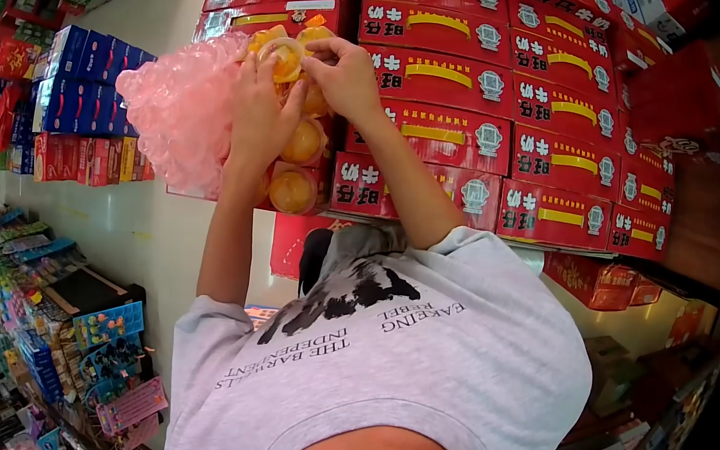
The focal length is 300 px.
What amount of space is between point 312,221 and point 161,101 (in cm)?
131.3

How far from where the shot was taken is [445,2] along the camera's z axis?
1.287ft

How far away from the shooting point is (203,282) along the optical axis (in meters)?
0.352

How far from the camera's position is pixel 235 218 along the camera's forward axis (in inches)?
12.81

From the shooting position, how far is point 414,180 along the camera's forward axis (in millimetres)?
350

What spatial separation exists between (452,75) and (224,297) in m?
0.477

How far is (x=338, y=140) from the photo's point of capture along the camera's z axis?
460 mm

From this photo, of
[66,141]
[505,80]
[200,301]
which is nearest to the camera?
[200,301]

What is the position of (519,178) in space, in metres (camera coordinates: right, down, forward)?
(0.266, -0.068, 0.430)

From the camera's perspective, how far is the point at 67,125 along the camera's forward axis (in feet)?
2.636

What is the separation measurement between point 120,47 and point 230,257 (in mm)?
1630

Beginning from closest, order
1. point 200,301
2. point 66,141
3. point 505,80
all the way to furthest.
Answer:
point 200,301, point 505,80, point 66,141

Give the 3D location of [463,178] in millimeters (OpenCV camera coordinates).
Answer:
(165, -69, 441)

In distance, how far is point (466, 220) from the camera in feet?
1.458

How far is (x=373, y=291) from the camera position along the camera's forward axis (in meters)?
0.351

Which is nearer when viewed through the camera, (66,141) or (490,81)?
(490,81)

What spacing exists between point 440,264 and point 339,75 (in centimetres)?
25.0

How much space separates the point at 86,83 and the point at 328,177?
1482mm

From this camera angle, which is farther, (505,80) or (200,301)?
(505,80)

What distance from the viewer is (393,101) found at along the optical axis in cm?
42.9

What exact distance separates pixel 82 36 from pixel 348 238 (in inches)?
62.99

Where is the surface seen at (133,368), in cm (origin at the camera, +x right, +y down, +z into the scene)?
(-145.1, 104.3, 137.5)
